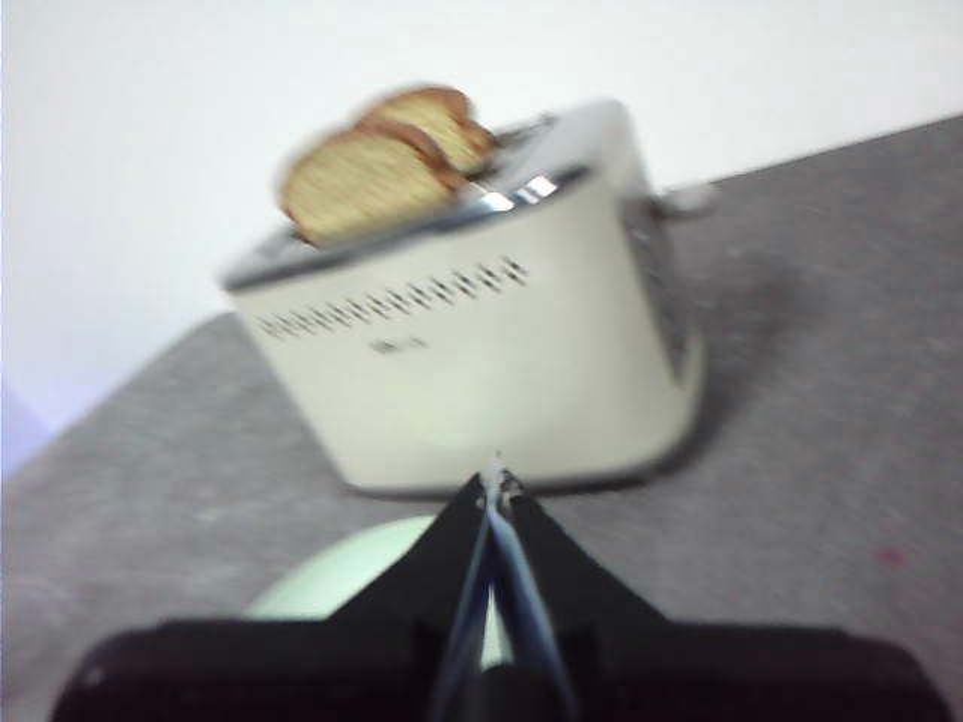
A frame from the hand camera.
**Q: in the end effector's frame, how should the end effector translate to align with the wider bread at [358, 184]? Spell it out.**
Left: seven centimetres; up: three centimetres

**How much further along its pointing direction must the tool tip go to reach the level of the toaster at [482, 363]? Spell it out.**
Twenty-one centimetres

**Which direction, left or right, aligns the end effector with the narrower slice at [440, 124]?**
Left

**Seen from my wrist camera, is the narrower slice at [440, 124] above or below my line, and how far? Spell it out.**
Up: six centimetres

